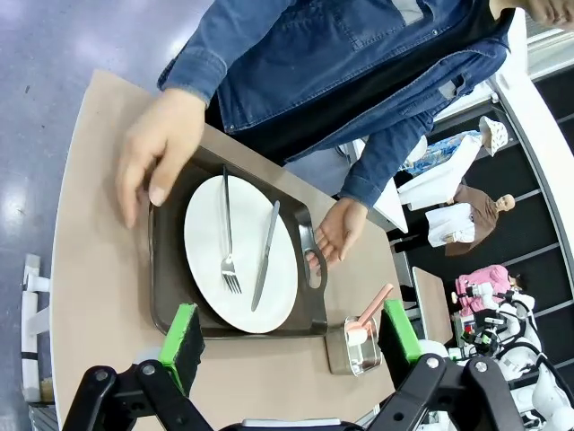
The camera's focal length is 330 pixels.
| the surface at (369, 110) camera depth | 0.54 metres |
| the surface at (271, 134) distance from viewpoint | 0.63 metres |
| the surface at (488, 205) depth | 2.62 metres |
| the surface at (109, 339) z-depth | 0.30 metres |
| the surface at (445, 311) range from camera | 2.52 metres |
